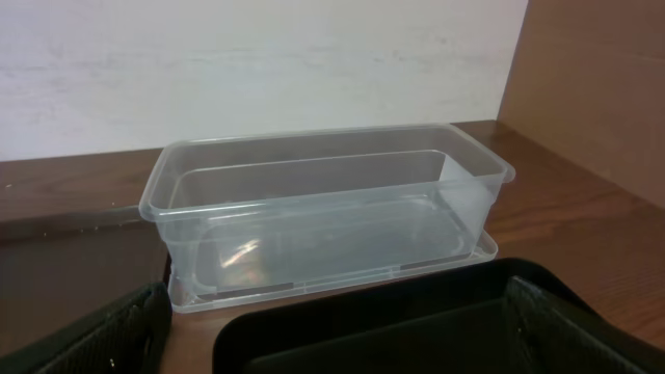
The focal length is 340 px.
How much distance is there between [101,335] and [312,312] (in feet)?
0.64

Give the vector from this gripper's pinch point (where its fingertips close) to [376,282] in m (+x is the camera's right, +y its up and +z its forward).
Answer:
(0.044, -0.055, 0.218)

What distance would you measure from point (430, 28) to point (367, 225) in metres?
0.45

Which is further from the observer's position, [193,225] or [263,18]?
[263,18]

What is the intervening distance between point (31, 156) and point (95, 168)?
4.90 inches

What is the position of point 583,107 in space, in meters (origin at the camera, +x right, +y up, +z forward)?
(0.402, 0.123, 0.527)

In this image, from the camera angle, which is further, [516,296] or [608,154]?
[608,154]

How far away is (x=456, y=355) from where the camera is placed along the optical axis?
25.5cm

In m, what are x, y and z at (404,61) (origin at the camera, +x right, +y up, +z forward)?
(0.135, 0.221, 0.602)

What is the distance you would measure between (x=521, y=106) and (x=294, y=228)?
1.883ft

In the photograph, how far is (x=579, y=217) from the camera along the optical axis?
41.6cm

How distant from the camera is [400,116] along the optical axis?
65.2 centimetres

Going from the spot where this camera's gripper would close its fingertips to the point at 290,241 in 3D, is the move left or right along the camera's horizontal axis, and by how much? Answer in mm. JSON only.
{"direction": "left", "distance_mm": 33}

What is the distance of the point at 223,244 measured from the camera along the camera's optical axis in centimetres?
27.4

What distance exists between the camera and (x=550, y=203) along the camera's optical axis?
0.44m

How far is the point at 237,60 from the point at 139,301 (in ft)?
1.70

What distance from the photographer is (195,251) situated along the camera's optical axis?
272 millimetres

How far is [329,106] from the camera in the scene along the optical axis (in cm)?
60.8

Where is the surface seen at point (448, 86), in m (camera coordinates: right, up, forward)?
(0.229, 0.190, 0.646)

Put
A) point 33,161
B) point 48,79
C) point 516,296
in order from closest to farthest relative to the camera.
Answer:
point 516,296, point 48,79, point 33,161

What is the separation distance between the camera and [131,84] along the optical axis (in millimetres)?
517

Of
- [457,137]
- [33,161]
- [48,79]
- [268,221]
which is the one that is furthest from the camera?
[33,161]

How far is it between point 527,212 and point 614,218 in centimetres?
10.5

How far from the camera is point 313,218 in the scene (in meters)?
0.28

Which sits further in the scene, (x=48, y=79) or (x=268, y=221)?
(x=48, y=79)

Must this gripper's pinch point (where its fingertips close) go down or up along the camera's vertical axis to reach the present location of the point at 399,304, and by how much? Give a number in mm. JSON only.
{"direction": "down", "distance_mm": 61}

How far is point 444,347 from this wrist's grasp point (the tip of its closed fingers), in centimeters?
21.0
